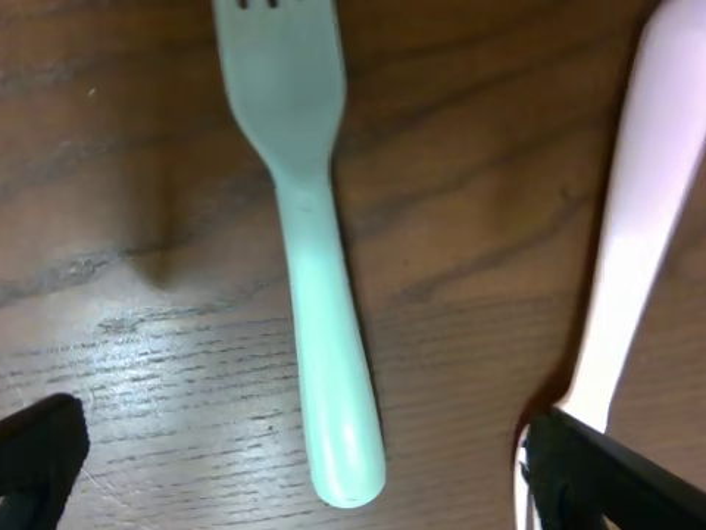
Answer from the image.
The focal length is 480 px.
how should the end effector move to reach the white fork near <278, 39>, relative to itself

left by 0.2 inches; up by 2.8 inches; forward by 1.5 inches

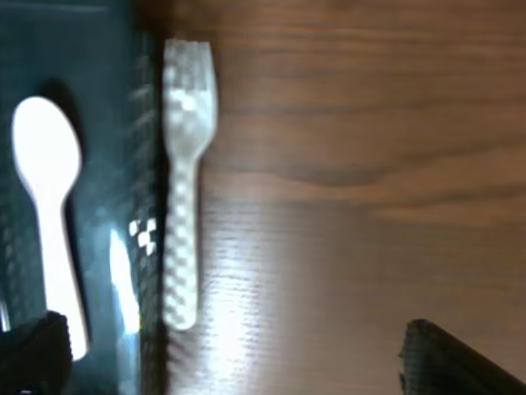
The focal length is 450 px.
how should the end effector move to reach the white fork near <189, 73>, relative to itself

left by 0.8 inches; up by 1.3 inches; forward by 5.6 inches

